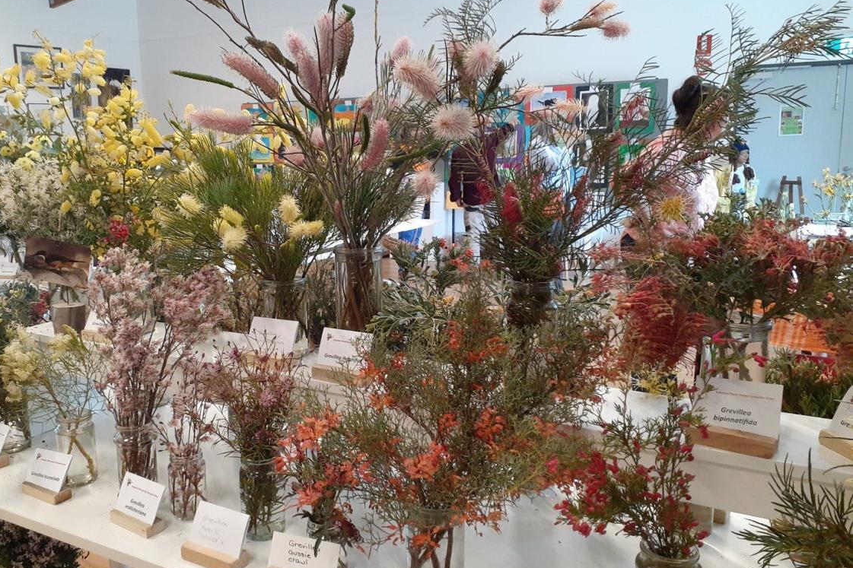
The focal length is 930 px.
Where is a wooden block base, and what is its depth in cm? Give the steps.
Pixel: (736, 441)
Edge pixels: (688, 433), (777, 448)
Span in the image = sqrt((777 - 688)^2 + (448 - 433)^2) = 90 px
Physical span ≈ 10.5 cm
Distance = focal length * physical span / span in the image = 930 * 10.5 / 90 = 108.5 cm
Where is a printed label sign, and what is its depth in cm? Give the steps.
Pixel: (304, 556)
Edge pixels: (270, 547), (337, 565)
Span in the image = sqrt((337 - 270)^2 + (565 - 547)^2) = 69 px
Physical span ≈ 8.7 cm
Distance = focal length * physical span / span in the image = 930 * 8.7 / 69 = 117.3 cm
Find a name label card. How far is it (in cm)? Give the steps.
Pixel: (743, 407)
Edge pixels: (700, 398), (780, 413)
Span in the image = sqrt((780 - 700)^2 + (413 - 398)^2) = 81 px
Physical span ≈ 9.4 cm
Distance = focal length * physical span / span in the image = 930 * 9.4 / 81 = 107.9 cm
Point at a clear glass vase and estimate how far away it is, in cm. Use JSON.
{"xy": [434, 550], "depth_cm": 109.0}
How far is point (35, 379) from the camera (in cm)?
146.3
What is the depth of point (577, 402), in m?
1.095
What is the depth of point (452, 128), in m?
1.112
